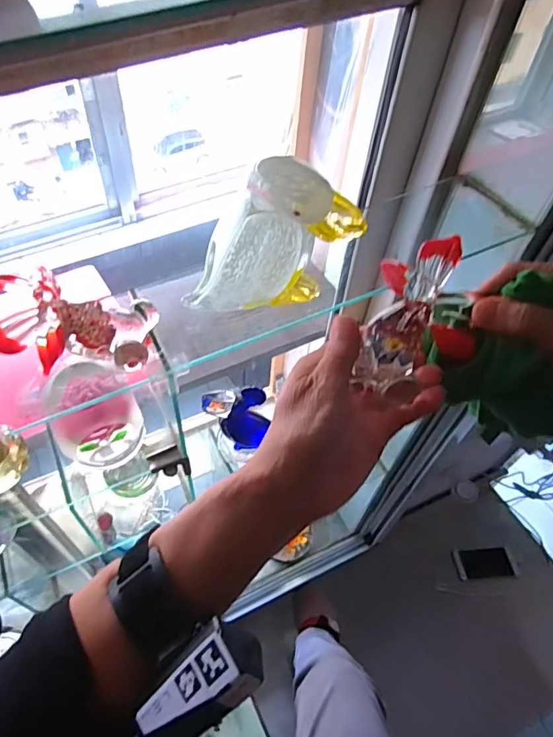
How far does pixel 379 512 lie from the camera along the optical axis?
1.012m

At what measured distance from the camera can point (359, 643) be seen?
1.141m

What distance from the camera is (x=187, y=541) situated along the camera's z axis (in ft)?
0.873

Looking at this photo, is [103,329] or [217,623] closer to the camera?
[217,623]

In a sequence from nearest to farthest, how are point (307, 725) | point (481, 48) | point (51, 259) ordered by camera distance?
point (481, 48), point (307, 725), point (51, 259)

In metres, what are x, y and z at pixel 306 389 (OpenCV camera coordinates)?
(0.015, 0.012, 0.283)

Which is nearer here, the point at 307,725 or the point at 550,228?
the point at 550,228

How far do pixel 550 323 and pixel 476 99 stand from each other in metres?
0.271

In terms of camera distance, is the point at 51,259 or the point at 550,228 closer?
the point at 550,228

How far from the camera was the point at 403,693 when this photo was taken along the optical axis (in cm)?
112.4

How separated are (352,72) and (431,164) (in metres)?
0.195

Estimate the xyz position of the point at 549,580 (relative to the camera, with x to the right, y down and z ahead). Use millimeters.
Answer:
(610, 485, 1207)

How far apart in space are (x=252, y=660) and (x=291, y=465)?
99 mm

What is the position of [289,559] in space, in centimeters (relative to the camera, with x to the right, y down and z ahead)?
(2.0, 40.2, 103.9)

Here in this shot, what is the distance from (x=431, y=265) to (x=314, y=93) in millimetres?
513

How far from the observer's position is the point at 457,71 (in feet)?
1.486

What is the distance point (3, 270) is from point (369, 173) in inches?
59.10

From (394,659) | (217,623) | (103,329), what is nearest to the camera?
(217,623)

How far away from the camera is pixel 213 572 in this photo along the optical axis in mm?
262

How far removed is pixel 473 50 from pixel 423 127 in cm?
7.9

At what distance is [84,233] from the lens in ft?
5.570

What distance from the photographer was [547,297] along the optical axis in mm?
301

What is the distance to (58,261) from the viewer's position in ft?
5.516
